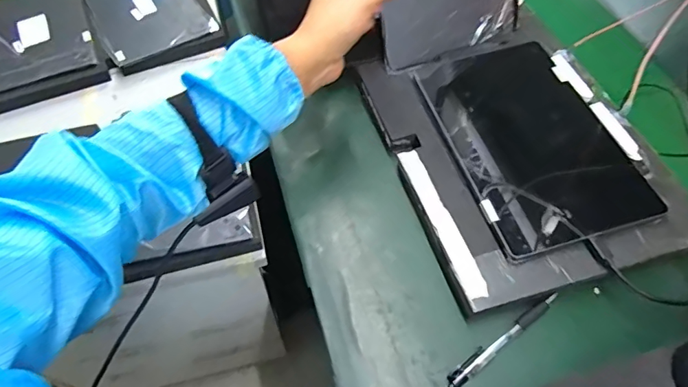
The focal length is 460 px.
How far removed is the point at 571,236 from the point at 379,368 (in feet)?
0.720

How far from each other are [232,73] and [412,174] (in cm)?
21.6

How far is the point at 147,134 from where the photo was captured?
0.371m

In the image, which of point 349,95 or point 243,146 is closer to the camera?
point 243,146

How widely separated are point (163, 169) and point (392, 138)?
0.255 metres

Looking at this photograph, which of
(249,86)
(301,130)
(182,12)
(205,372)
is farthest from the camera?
(205,372)

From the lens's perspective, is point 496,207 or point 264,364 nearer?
point 496,207

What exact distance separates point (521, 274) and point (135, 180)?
13.78 inches

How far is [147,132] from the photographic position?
372 millimetres

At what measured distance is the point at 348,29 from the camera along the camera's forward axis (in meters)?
0.422

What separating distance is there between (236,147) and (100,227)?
13.5cm

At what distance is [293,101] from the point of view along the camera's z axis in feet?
1.398

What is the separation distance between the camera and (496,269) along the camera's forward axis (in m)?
0.439

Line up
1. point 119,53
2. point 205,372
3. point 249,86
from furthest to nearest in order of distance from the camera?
1. point 205,372
2. point 119,53
3. point 249,86

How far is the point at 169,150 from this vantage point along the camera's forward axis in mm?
378

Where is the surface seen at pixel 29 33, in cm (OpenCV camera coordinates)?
(-52.6, -26.8, 74.5)

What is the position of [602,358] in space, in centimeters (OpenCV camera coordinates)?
(21.8, 13.9, 40.2)

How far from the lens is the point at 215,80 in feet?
1.249

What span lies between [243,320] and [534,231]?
52.9cm

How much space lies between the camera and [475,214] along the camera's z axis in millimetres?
463

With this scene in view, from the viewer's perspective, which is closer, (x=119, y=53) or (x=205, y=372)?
(x=119, y=53)

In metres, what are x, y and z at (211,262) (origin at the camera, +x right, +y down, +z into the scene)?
(-0.169, 0.087, 0.584)

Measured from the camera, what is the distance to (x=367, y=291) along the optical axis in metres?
0.453
